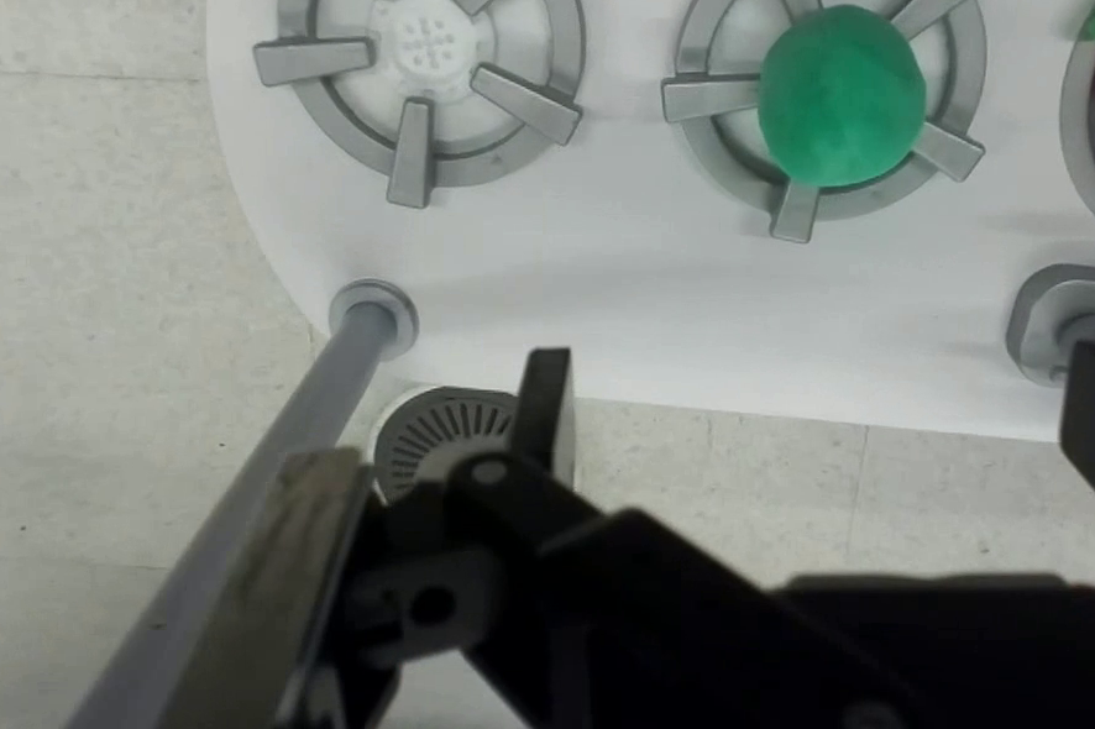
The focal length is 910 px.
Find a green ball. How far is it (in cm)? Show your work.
Pixel: (839, 72)
Opposite edges: (811, 14), (869, 180)
Span in pixels = sqrt((869 - 811)^2 + (180 - 14)^2) = 176 px
Actual span ≈ 6.9 cm
Depth = focal length * actual span / span in pixels = 910 * 6.9 / 176 = 35.7 cm
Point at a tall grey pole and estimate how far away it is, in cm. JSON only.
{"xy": [372, 310], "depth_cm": 46.8}
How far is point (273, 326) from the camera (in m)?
1.008
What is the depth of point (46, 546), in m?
1.143
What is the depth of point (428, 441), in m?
1.050
